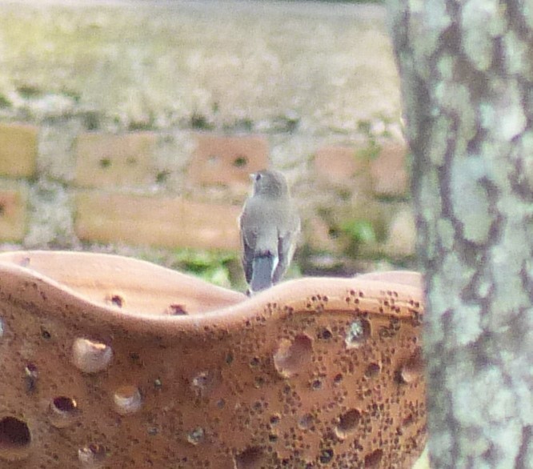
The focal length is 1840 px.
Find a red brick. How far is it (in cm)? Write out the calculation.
Pixel: (155, 222)
Edges: (77, 214), (237, 228)
Apparent size = sqrt((237 - 77)**2 + (228 - 214)**2) = 161 px
Real size ~ 18.1 cm
Distance = focal length * real size / apparent size = 1840 * 18.1 / 161 = 206.9 cm
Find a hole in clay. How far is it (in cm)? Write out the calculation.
Pixel: (293, 355)
Edges: (278, 372), (309, 337)
Apparent size = sqrt((309 - 278)**2 + (372 - 337)**2) = 47 px
Real size ~ 3.6 cm
Distance = focal length * real size / apparent size = 1840 * 3.6 / 47 = 140.9 cm
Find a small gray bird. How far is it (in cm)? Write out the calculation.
Pixel: (267, 230)
Edges: (262, 288), (272, 170)
Apparent size = sqrt((272 - 262)**2 + (288 - 170)**2) = 118 px
Real size ~ 13.2 cm
Distance = focal length * real size / apparent size = 1840 * 13.2 / 118 = 205.8 cm
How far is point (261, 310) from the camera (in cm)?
136.3
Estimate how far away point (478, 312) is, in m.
1.145
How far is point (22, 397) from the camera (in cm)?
138.4
